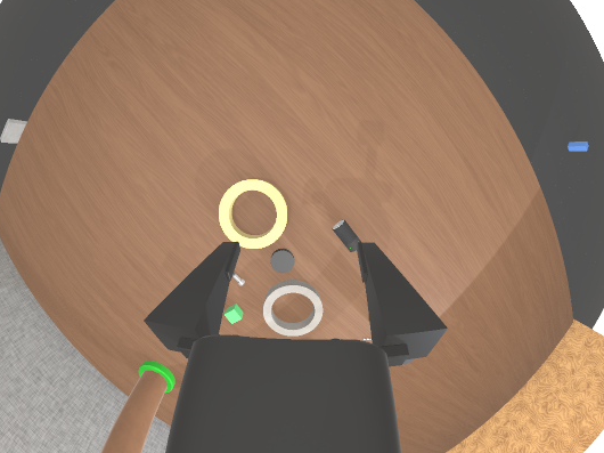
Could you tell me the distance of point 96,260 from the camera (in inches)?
16.23

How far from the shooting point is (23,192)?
0.37 metres

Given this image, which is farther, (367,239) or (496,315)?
(496,315)

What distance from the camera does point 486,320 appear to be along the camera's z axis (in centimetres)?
50.2

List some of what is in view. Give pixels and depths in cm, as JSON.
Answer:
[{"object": "battery", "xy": [347, 235], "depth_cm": 40.6}, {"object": "block", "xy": [234, 313], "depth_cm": 42.4}, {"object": "cap", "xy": [282, 260], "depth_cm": 42.1}]

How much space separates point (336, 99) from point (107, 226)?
0.48 meters

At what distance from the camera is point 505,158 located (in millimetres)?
425

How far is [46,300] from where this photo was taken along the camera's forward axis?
42.1cm

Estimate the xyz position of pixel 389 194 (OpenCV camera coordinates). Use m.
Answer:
(0.151, -0.055, 0.424)

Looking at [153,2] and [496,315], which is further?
[496,315]

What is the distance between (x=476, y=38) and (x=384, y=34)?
60.39 inches

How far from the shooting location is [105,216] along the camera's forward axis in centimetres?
39.8

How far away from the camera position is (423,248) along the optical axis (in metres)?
0.45

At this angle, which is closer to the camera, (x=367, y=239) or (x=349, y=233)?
(x=349, y=233)

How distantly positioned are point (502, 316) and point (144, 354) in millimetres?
888

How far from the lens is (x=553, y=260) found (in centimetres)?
49.5

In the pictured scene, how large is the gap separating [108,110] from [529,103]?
2309 mm

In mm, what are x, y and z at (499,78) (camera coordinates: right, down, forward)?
(1329, -991, 1157)
